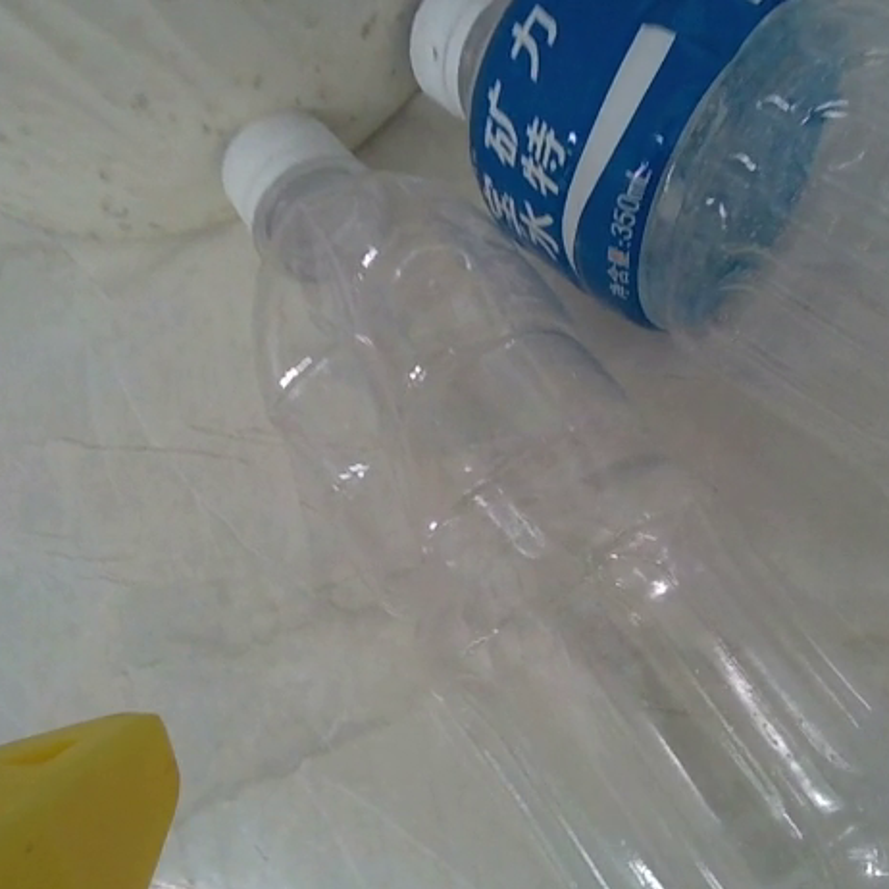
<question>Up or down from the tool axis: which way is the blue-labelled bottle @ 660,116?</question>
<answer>up</answer>
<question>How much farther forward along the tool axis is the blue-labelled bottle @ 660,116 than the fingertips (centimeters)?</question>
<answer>6.3</answer>
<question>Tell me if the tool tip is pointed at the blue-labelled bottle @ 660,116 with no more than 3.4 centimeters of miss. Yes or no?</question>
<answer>No</answer>
